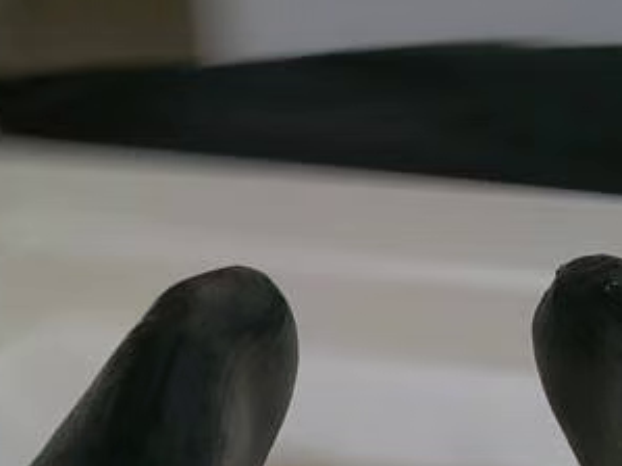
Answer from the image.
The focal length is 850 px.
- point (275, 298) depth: 0.093 m.
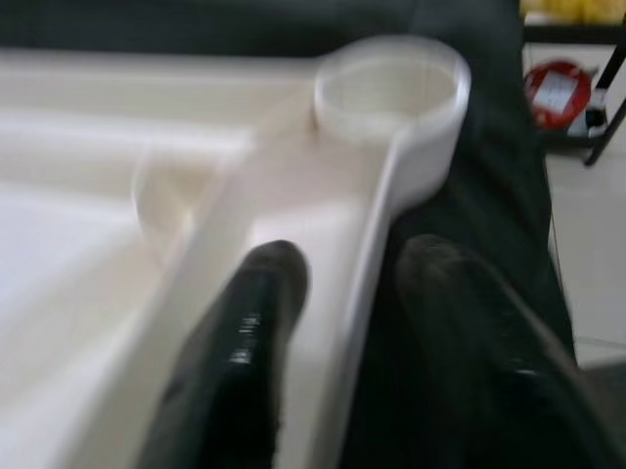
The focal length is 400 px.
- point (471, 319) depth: 0.066 m.
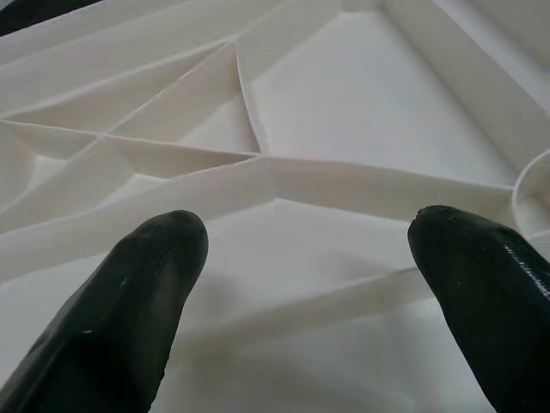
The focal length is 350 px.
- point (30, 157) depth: 0.188 m.
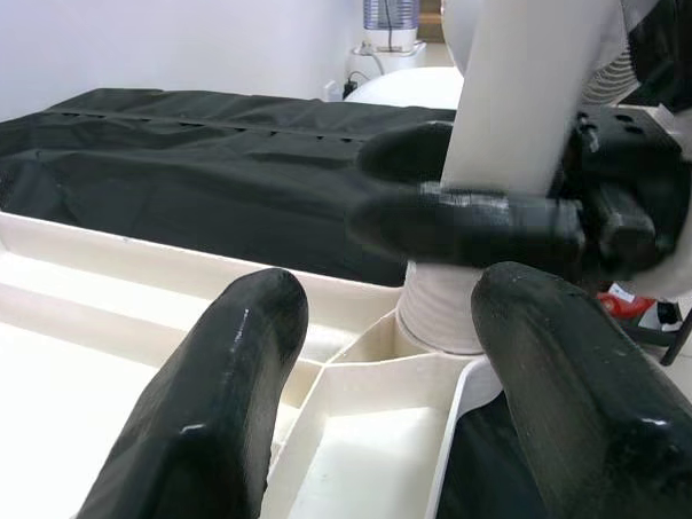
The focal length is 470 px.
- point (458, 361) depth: 0.177 m.
